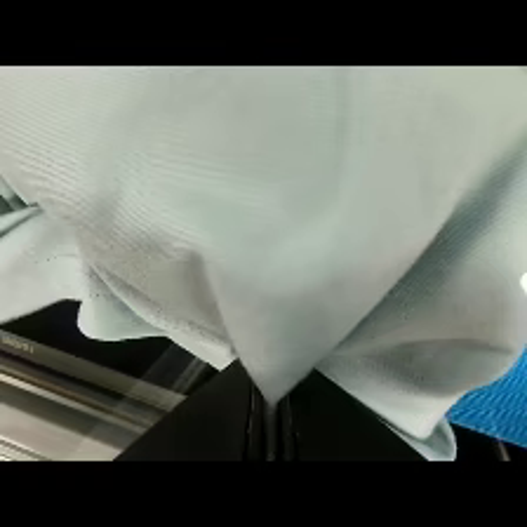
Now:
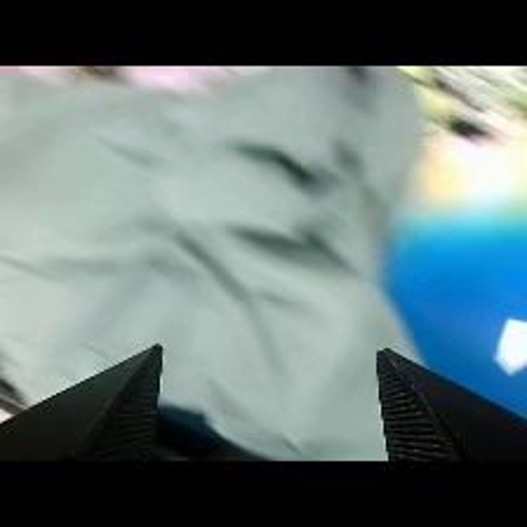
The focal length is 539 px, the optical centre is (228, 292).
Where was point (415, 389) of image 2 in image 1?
on the gripper
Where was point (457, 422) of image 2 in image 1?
on the gripper
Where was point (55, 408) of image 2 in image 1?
on the gripper
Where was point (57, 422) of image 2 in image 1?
on the gripper
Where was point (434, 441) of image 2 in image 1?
on the gripper
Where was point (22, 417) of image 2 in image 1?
on the gripper
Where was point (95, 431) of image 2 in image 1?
on the gripper
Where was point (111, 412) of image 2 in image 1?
on the gripper
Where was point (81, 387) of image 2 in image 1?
on the gripper
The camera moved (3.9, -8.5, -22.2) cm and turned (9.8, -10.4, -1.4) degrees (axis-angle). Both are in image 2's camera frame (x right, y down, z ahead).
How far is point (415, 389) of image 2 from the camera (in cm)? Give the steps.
Match in image 1: it moves with the camera, so can't triangulate
Estimated depth ≈ 14.1 cm
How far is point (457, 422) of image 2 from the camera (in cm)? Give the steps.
Match in image 1: it moves with the camera, so can't triangulate
Estimated depth ≈ 12.8 cm
